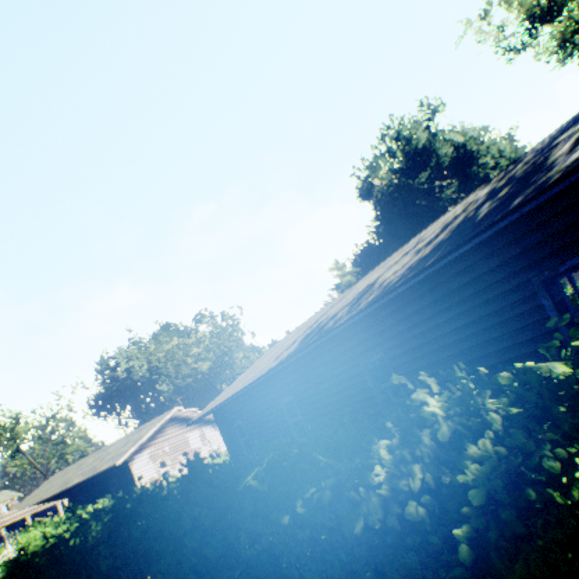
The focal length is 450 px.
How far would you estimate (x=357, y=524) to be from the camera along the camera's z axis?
2.19m

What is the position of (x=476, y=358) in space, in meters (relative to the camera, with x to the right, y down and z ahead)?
(3.70, 1.43, 8.92)

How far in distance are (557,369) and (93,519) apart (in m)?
7.62

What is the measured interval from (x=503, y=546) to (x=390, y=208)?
66.9 meters

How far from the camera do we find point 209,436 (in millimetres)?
34506

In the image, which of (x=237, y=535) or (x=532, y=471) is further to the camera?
(x=237, y=535)

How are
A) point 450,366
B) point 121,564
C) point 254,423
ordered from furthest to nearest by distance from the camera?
point 254,423 → point 450,366 → point 121,564

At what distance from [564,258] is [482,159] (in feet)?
206

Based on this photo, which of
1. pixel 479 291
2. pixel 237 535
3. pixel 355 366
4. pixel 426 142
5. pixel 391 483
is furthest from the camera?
pixel 426 142

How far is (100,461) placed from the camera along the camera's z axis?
1237 inches

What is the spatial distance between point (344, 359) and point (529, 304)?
534 cm

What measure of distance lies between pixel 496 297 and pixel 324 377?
6.05 metres

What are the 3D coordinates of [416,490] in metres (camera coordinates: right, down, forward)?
(0.66, 1.05, 2.22)

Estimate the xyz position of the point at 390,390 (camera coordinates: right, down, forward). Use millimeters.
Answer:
(3242, 3344, 14239)

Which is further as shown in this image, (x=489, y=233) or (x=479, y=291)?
(x=479, y=291)

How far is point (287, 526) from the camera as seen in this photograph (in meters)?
3.42

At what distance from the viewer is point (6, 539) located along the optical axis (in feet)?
99.9

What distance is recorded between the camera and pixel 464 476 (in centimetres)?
202

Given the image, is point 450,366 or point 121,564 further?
point 450,366

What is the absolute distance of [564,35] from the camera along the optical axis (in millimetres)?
27515

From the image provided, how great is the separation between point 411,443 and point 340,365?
10082mm

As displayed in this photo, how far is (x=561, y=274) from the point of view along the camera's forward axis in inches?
674

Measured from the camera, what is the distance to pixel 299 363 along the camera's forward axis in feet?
46.2
